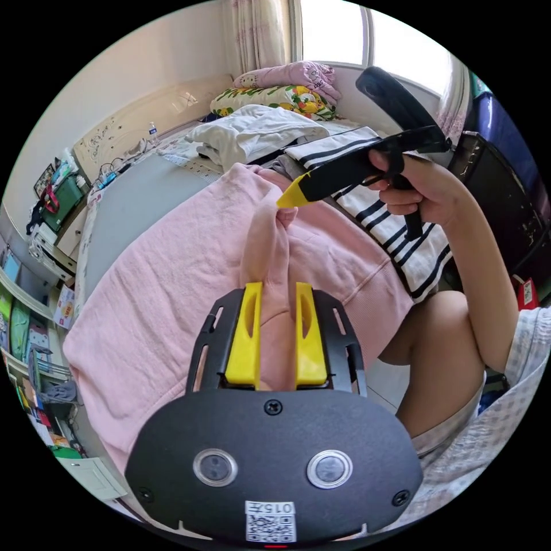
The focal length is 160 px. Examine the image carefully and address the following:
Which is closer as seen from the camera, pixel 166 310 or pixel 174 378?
pixel 174 378

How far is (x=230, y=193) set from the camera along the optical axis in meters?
0.287

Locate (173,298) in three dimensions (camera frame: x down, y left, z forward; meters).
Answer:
(0.024, 0.147, 0.198)

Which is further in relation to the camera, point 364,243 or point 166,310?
point 364,243

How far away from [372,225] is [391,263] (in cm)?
7.3

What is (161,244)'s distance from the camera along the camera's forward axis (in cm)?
24.2

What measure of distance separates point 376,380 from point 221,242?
888 mm

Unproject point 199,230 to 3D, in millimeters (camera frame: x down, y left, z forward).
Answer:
(-87, 136, 251)

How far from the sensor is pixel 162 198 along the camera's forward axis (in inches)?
15.78

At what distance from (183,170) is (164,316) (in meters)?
0.629

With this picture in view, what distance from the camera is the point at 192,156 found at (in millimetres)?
564

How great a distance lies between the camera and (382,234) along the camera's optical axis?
235 mm

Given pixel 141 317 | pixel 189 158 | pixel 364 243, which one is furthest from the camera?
pixel 189 158

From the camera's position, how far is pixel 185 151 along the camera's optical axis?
65.0 centimetres

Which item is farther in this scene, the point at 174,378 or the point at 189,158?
the point at 189,158

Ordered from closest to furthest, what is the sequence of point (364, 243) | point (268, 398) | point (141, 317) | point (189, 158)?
point (268, 398) → point (141, 317) → point (364, 243) → point (189, 158)

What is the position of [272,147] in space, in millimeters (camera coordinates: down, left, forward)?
(-403, 15, 387)

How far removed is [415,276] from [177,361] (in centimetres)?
37.2

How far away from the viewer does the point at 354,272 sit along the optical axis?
8.84 inches

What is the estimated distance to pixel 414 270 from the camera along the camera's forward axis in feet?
0.694

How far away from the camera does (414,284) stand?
209mm

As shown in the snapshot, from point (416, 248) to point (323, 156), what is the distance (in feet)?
0.895

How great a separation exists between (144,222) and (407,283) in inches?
25.31
